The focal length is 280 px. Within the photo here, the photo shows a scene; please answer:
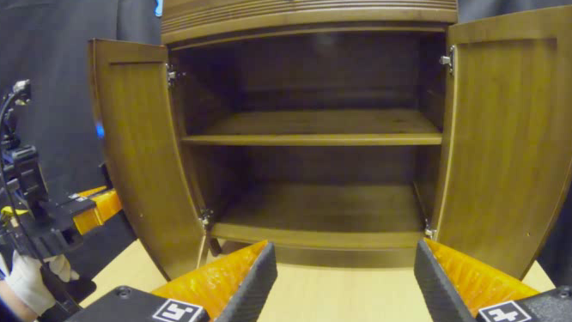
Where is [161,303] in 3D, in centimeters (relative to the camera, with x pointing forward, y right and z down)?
(8.5, -5.2, 6.3)

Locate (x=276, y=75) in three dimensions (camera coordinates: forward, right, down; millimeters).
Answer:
(800, -35, -295)

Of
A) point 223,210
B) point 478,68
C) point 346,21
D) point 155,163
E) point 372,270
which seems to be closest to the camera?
point 478,68

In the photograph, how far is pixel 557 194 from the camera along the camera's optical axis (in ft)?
0.46

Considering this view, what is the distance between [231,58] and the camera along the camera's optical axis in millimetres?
775

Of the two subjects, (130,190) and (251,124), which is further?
(251,124)

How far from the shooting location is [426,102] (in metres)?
0.59

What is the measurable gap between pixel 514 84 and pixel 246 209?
71.4cm

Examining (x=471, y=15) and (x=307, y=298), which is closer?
(x=307, y=298)

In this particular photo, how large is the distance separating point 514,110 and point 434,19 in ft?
0.79

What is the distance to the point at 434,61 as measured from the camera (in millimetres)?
469

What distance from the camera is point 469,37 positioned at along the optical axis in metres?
0.28

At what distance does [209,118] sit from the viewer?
676 mm

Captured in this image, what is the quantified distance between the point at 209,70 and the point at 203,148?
0.23 meters

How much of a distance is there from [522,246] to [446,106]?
1.017 ft

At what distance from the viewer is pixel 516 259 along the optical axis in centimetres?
20.2

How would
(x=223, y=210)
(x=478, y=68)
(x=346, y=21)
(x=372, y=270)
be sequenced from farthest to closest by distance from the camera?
(x=223, y=210)
(x=372, y=270)
(x=346, y=21)
(x=478, y=68)

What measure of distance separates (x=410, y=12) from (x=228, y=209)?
71.1cm

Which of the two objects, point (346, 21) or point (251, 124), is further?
point (251, 124)

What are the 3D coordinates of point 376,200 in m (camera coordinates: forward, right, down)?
(0.739, 0.253, 0.131)

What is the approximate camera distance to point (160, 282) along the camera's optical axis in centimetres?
59.8

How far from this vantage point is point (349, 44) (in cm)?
70.6

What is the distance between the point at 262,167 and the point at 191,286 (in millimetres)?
833
